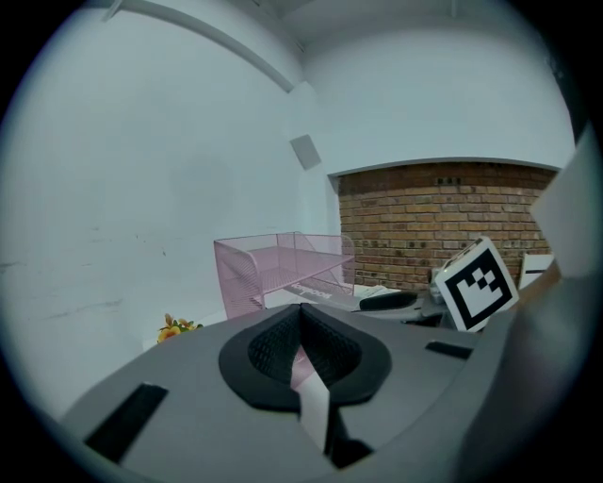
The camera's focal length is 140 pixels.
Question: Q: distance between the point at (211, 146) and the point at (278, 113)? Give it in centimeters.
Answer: It's about 56.2 centimeters.

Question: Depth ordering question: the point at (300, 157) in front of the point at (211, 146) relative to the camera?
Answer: No.

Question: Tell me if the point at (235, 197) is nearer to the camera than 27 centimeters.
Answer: No.

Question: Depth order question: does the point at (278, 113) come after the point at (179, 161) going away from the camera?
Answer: Yes.

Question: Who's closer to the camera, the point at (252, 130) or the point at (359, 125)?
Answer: That's the point at (252, 130).

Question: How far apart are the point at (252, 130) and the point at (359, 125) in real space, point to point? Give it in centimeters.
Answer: Roughly 65.9 centimeters in a straight line.

